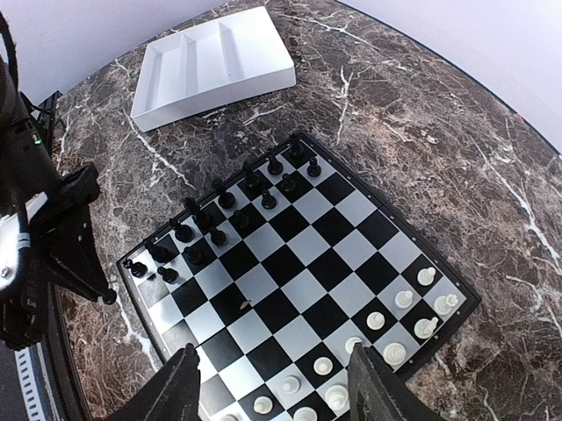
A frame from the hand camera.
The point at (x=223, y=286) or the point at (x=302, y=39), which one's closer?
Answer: point at (x=223, y=286)
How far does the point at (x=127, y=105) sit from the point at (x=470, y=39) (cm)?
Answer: 62
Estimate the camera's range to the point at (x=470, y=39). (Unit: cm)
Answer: 37
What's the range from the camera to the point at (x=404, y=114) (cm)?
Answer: 37
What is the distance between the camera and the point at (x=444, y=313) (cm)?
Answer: 23
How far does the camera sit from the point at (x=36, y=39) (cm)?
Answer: 50
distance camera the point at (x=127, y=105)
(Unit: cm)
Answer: 50
